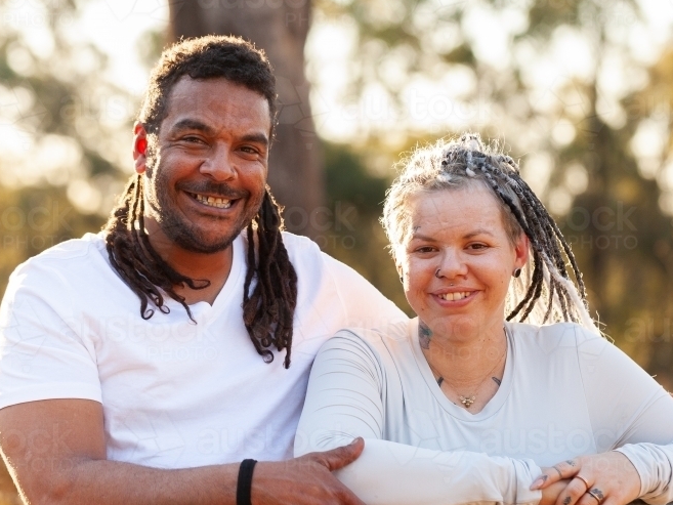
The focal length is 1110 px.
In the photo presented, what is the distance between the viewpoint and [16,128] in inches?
862

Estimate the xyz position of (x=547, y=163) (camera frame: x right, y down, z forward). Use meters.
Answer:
(4.76, -2.01, 24.95)

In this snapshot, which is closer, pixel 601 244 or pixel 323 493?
pixel 323 493

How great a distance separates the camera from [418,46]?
84.5 feet

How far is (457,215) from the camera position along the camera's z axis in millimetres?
2656

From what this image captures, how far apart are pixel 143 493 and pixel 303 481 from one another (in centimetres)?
36

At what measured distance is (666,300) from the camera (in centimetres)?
2352

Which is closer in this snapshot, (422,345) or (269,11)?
(422,345)

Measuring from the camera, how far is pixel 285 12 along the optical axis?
19.7 feet

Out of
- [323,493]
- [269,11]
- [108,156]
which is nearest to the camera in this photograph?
[323,493]

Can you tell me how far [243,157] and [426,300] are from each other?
2.00ft

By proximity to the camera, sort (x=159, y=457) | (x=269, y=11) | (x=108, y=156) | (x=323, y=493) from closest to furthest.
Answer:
(x=323, y=493)
(x=159, y=457)
(x=269, y=11)
(x=108, y=156)

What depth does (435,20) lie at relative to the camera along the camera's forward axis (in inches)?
1006

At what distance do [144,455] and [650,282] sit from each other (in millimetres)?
22658

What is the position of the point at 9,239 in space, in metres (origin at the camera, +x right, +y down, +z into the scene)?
(-5.58, -0.23, 19.11)

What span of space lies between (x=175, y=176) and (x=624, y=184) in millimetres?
22776

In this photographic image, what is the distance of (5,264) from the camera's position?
20422 millimetres

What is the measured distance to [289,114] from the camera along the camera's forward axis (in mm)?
6013

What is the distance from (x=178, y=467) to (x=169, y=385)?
198 millimetres

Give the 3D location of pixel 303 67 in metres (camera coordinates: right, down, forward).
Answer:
(-0.18, -1.03, 6.18)

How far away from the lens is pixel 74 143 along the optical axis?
23374mm

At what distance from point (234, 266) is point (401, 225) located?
0.47 m

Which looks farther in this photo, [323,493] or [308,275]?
[308,275]
